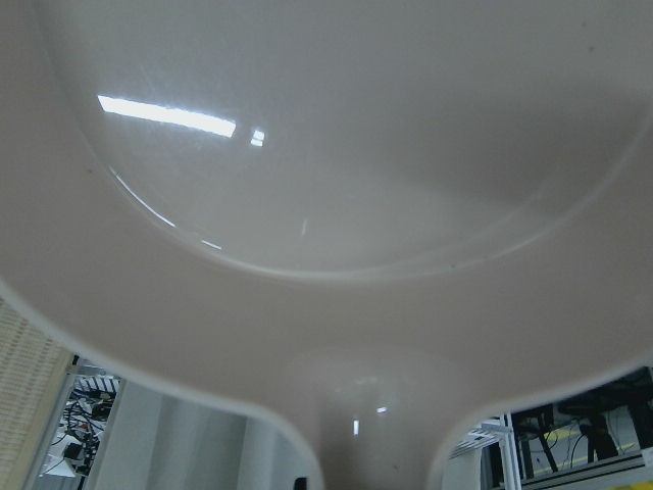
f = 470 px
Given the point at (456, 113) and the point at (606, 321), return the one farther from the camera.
The point at (456, 113) is the farther one.
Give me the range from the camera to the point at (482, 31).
15.8 cm.
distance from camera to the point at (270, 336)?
13.5 cm.
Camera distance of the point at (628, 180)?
The point at (628, 180) sits about 15.2 cm away.
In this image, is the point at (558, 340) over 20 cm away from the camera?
no
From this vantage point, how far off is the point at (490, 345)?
13.2 cm.
